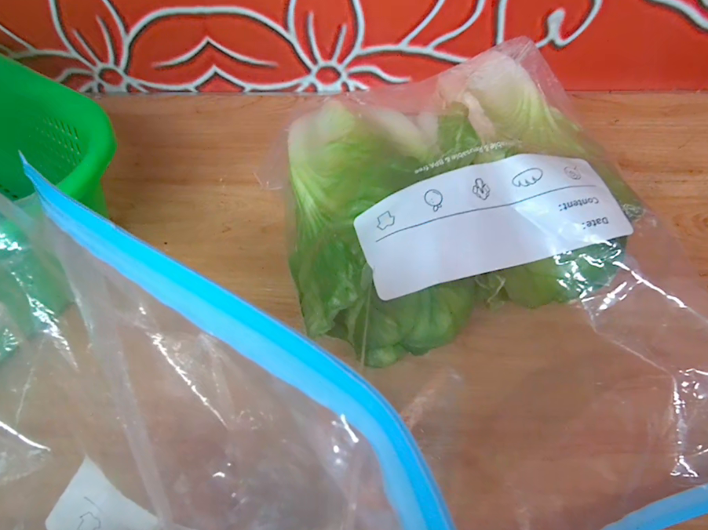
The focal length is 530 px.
- What's the actual width across the white label at pixel [489, 216]? No need to be exact.
- 0.06 m
- Looking at this picture, how long is the white label at pixel [489, 216]? No need to be exact.
- 0.14 m
